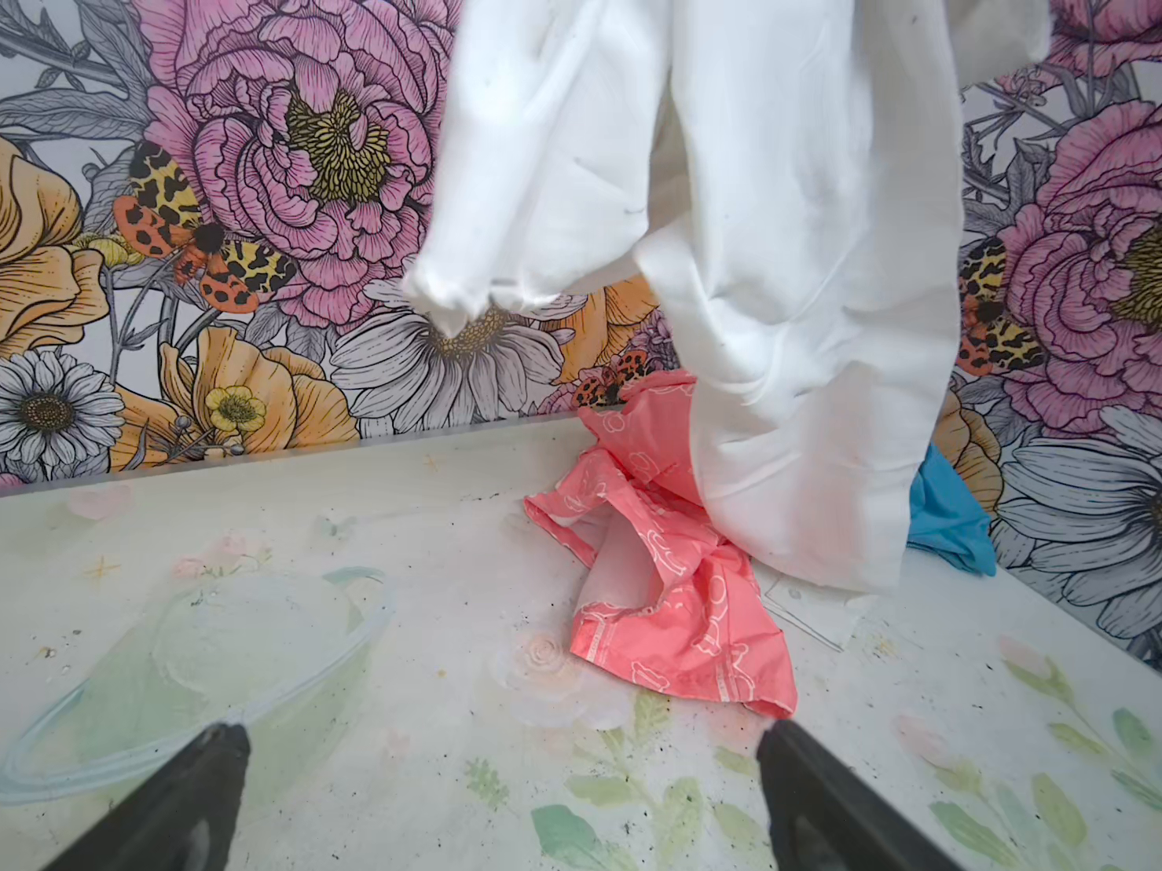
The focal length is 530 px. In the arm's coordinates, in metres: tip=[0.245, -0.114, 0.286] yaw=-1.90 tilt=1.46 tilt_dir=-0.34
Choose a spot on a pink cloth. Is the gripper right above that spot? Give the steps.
Pink cloth: at (666, 603)
Where the gripper would land: below the picture
Error right in the picture ~ 0.170 m
Error up in the picture ~ 0.259 m
Picture right, in the arm's axes = (cos(yaw), sin(yaw)) = (cos(-1.90), sin(-1.90)) = (-0.323, -0.946)
Picture up, in the arm's axes = (-sin(yaw), cos(yaw)) = (0.946, -0.323)
Move = error right * picture right + error up * picture up = 0.170 * (-0.323, -0.946) + 0.259 * (0.946, -0.323) = (0.190, -0.244) m
New position = tip + move = (0.245, -0.114) + (0.190, -0.244) = (0.435, -0.358) m
Distance to move = sqrt(0.190**2 + (-0.244)**2) = 0.309 m
Lined up (within 0.02 m)? 0.309 >= 0.02, so no
